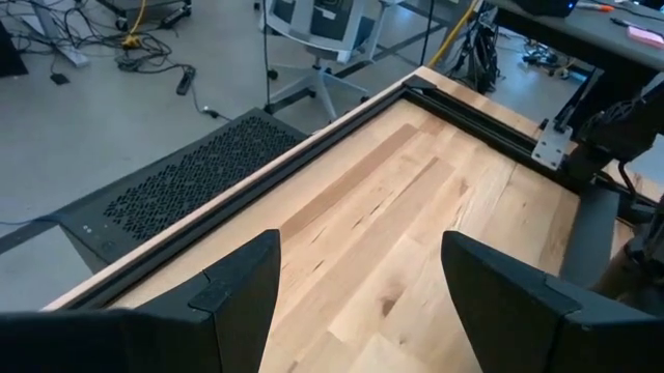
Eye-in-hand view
Input: Not the pixel distance, the real one: how far is the spot at column 60, row 184 from the spot at column 42, row 271? Use a full sentence.
Output: A straight line from the spot at column 60, row 184 to the spot at column 42, row 271 would be 41.1 cm long.
Input: Assess if the spot at column 42, row 271 is at a larger distance from the camera than the spot at column 546, row 242. Return a boolean.
Output: True
Input: Say the depth of the spot at column 528, row 144. Use a full sentence.
Output: The picture puts the spot at column 528, row 144 at a depth of 68.2 cm.
Input: The spot at column 172, row 91 — depth? Use a full sentence.
Output: The camera is separated from the spot at column 172, row 91 by 192.9 cm.
Input: farther from camera: the spot at column 205, row 69 or the spot at column 60, row 184? Use a full sentence.
Output: Of the spot at column 205, row 69 and the spot at column 60, row 184, the camera is farther from the spot at column 205, row 69.
Input: Estimate the camera's range to the spot at column 251, row 262. Use a full sentence.
Output: In camera coordinates, the spot at column 251, row 262 has a depth of 8.0 cm.
Input: Based on this photo, what's the distance between the spot at column 172, row 91 and the spot at column 251, row 262? Use a full sentence.
Output: Between the spot at column 172, row 91 and the spot at column 251, row 262, the distance is 214.4 cm.
Input: What is the direct line distance between the spot at column 205, row 69 and the spot at column 546, row 242? Use a full sentence.
Output: The straight-line distance between the spot at column 205, row 69 and the spot at column 546, row 242 is 216.2 cm.
